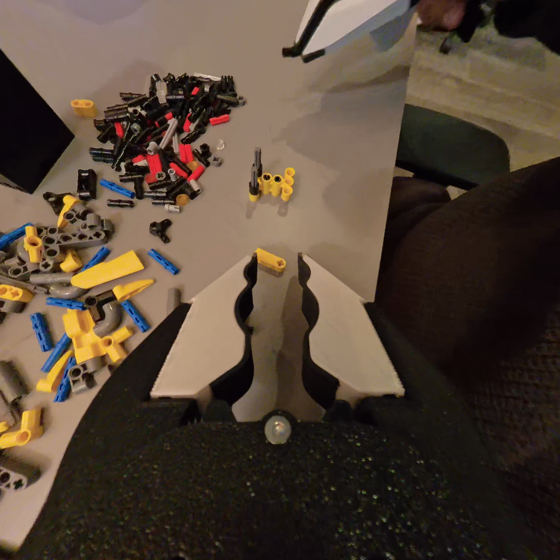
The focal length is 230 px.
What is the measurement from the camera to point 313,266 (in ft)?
0.391

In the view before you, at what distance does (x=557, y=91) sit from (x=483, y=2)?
2.084 metres

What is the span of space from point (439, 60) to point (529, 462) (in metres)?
1.983

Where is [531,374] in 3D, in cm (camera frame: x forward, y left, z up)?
(10.8, -11.6, -4.3)

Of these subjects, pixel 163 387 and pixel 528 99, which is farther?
pixel 528 99

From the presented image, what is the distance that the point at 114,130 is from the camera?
0.182 meters

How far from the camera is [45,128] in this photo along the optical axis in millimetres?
160

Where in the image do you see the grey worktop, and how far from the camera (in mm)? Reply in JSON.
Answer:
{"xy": [333, 151], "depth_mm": 202}

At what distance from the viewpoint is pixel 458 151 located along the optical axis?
0.298 m

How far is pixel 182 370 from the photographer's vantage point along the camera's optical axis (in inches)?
2.70

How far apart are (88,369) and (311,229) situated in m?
0.166

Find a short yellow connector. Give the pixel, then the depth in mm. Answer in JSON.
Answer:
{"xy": [270, 262], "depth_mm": 161}

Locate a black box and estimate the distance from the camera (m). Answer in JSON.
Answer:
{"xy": [27, 136], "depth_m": 0.151}

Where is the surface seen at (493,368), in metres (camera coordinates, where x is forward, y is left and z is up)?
(0.122, -0.111, -0.046)

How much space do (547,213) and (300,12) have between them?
0.296 metres

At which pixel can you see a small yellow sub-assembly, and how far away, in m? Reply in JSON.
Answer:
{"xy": [272, 183], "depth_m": 0.171}

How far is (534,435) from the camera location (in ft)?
0.336

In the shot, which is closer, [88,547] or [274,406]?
[88,547]

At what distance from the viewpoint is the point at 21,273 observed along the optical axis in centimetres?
14.3

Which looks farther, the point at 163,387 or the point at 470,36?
the point at 470,36

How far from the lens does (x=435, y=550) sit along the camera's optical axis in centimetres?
3.7
